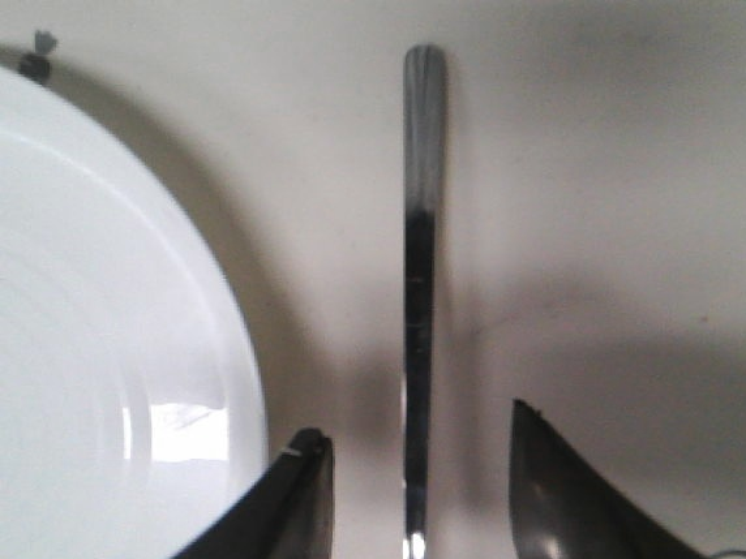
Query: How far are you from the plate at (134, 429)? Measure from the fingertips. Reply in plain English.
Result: Straight-line range from the fingertips to the plate at (134, 429): 0.086 metres.
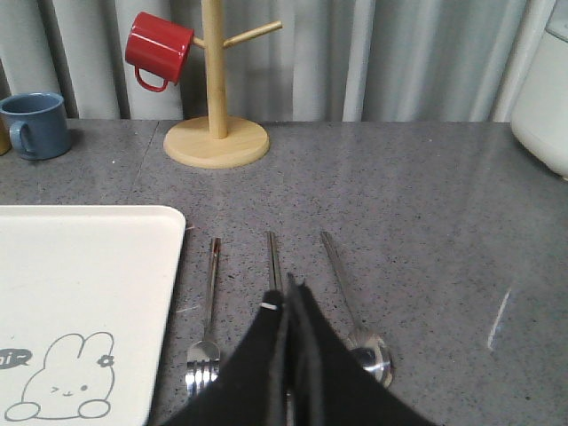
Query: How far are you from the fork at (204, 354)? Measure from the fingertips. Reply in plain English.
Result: Straight-line range from the fingertips to the fork at (204, 354): 0.238 metres.
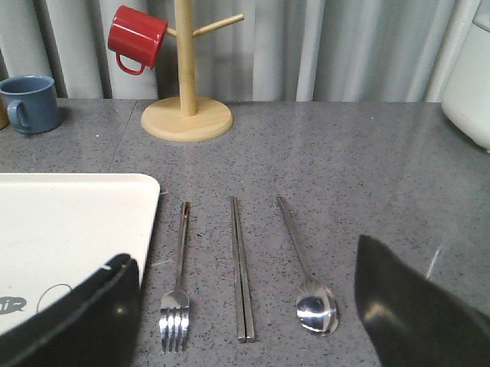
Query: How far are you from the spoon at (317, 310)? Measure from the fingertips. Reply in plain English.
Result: Straight-line range from the fingertips to the spoon at (317, 310): 0.239 metres.
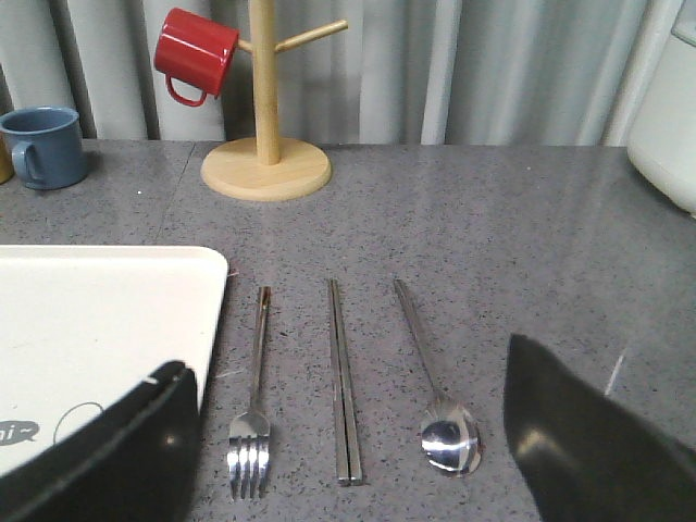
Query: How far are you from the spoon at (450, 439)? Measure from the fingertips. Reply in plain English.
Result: Straight-line range from the fingertips to the spoon at (450, 439): 0.241 metres.
